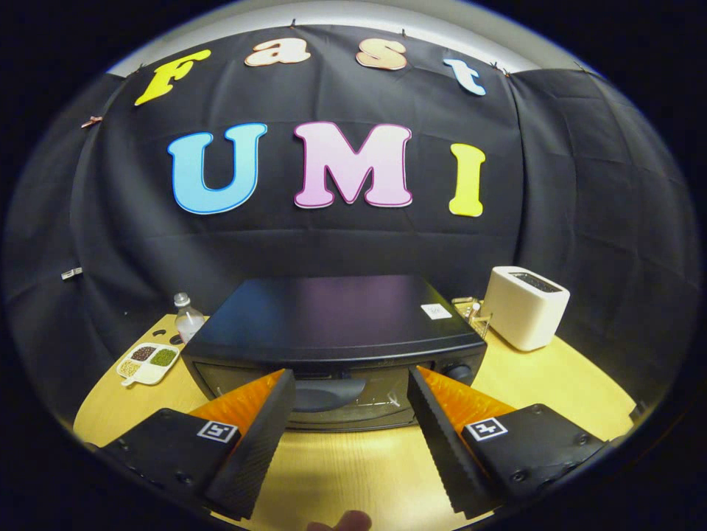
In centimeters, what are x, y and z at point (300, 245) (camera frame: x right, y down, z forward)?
(-15.9, -6.9, 71.6)

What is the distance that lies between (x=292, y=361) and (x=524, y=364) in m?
0.447

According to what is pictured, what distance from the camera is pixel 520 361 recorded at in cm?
36.5

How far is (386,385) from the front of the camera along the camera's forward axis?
20.5 cm

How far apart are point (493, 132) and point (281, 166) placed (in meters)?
0.838

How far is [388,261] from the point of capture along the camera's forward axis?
2.549 feet

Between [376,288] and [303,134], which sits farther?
[303,134]

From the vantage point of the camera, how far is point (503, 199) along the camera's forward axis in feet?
2.617

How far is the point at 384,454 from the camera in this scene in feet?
0.694

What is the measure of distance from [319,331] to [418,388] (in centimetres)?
14.0

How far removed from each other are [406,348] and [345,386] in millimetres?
67

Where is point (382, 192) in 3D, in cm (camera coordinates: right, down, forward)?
(9.0, -25.8, 71.4)

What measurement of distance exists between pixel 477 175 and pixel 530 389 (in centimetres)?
80.0

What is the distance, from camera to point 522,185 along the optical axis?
80.1 cm

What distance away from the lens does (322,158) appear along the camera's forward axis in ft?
2.150

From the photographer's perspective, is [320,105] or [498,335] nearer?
[498,335]

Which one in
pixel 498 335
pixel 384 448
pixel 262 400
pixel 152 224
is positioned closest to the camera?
pixel 262 400

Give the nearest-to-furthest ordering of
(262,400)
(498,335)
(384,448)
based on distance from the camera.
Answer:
(262,400) → (384,448) → (498,335)

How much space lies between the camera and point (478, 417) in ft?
0.238

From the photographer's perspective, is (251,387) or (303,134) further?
(303,134)

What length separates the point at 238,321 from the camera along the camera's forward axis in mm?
247

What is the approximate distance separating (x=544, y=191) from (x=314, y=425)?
1152 millimetres

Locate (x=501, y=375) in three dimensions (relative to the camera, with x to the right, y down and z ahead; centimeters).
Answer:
(27.6, 22.7, 33.9)
